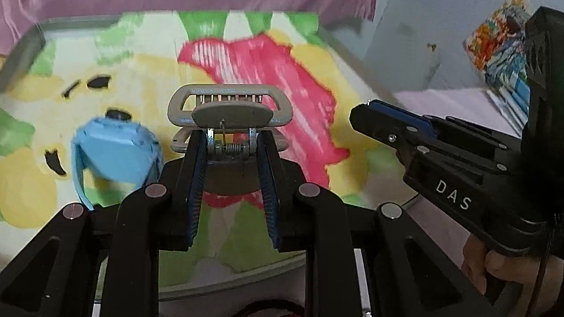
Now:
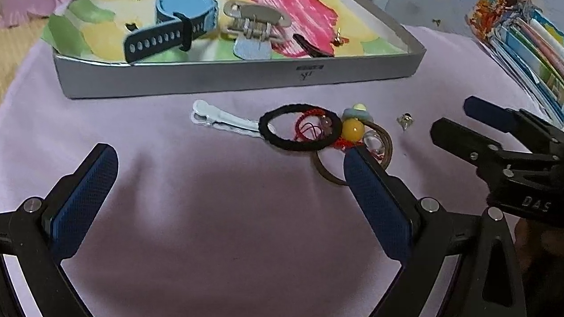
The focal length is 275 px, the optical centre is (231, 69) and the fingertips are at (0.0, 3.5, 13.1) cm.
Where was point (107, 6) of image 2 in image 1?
[27, 114]
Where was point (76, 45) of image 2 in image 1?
out of view
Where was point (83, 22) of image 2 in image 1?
out of view
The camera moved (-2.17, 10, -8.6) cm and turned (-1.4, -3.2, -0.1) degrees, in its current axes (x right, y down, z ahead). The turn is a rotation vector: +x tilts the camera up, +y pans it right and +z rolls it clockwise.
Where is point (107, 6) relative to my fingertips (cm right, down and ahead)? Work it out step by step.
Match in image 1: (27, 114)
Lens distortion: too large to triangulate
Depth: about 27.2 cm
Right of the camera: about -13.5 cm
Down from the camera: about -6.9 cm
Offset = (right, down, depth) - fingertips = (-13.5, -6.9, 27.2) - (0.0, 3.5, 13.1) = (-13.5, -10.4, 14.1) cm
Between the fingers? no
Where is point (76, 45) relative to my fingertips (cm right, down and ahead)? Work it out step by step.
Match in image 1: out of view, so can't triangulate
Depth: about 19.0 cm
Right of the camera: about -12.1 cm
Down from the camera: about -1.9 cm
Offset = (right, down, depth) - fingertips = (-12.1, -1.9, 19.0) - (0.0, 3.5, 13.1) = (-12.1, -5.4, 5.9) cm
Between the fingers? no
